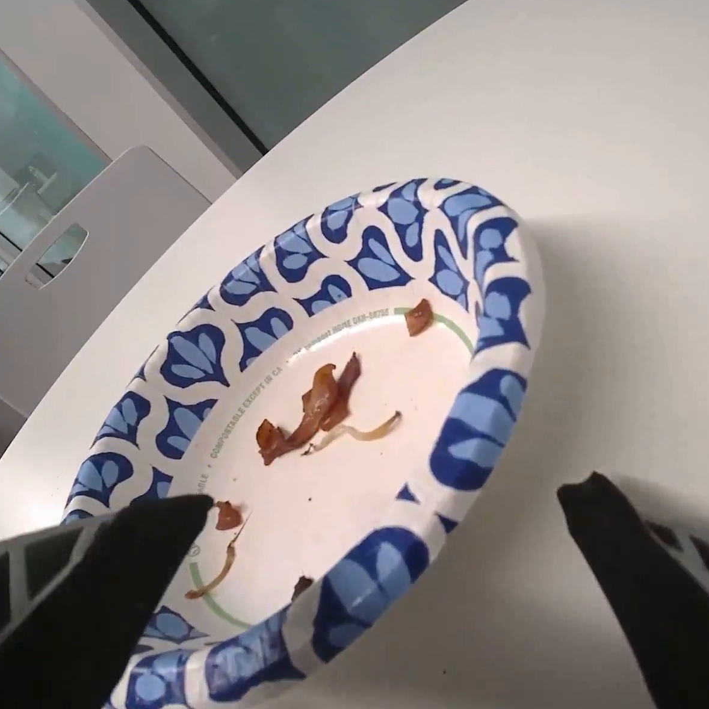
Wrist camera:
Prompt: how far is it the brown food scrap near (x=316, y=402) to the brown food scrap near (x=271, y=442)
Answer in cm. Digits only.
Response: 2.4

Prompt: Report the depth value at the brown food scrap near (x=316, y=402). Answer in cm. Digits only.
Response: 21.9

